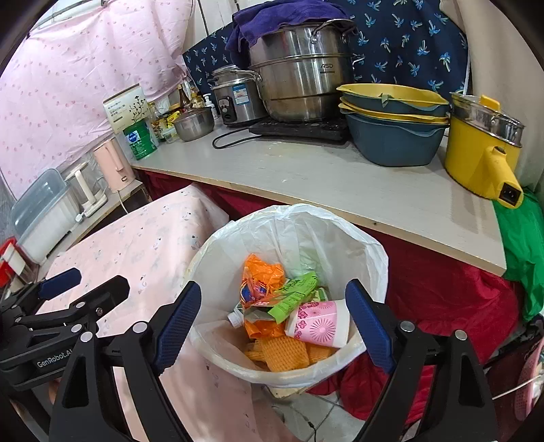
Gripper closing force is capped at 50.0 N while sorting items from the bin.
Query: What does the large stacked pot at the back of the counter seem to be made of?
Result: It seems to be made of shiny metal, probably stainless steel.
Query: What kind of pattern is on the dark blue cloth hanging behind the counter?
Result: Small light-coloured printed motifs
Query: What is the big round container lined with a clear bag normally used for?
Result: Holding rubbish
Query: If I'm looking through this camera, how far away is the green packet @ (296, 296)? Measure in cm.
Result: 29.2
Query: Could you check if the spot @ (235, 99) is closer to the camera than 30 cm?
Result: No
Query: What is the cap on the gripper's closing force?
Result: The gripper's closing force is capped at 50.0 N.
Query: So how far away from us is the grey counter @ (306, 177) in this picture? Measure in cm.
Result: 36.0
